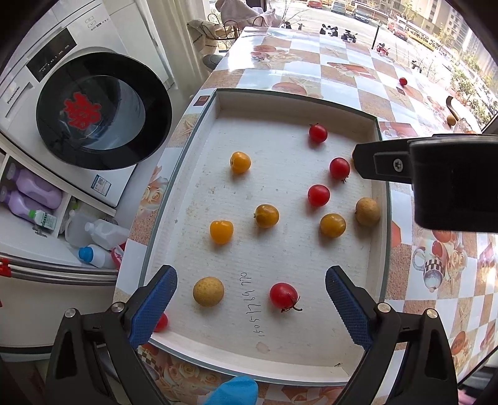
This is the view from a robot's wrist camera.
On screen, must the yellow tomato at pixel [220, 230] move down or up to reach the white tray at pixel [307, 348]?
Down.
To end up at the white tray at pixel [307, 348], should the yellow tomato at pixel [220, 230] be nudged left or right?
Right.
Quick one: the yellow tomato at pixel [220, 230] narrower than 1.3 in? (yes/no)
Yes.
